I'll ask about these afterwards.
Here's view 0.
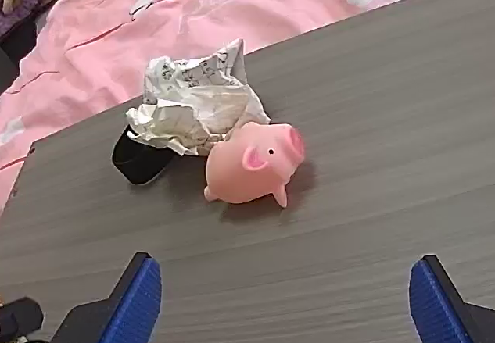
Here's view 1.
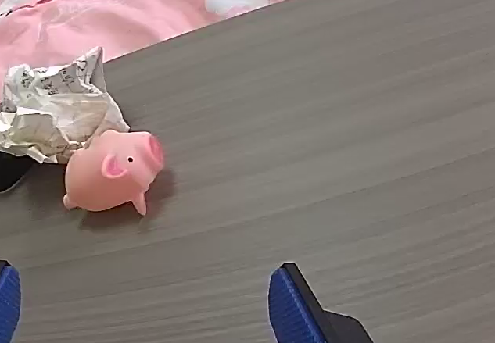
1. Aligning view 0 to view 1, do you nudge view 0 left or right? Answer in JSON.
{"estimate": "left"}
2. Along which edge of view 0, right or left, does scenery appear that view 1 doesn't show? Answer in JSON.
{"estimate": "left"}
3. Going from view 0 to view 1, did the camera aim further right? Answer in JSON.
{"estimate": "yes"}
